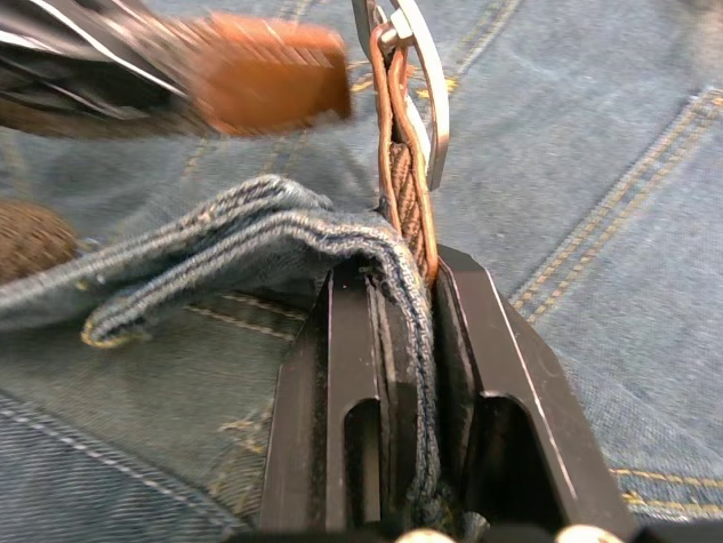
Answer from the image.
the belt at x=410, y=196 depth estimate	8.2cm
real distance the surface at x=329, y=232 to the belt at x=410, y=196	1.7cm
range to the surface at x=166, y=370	10.8cm
camera depth of the shorts at x=202, y=242	8.3cm
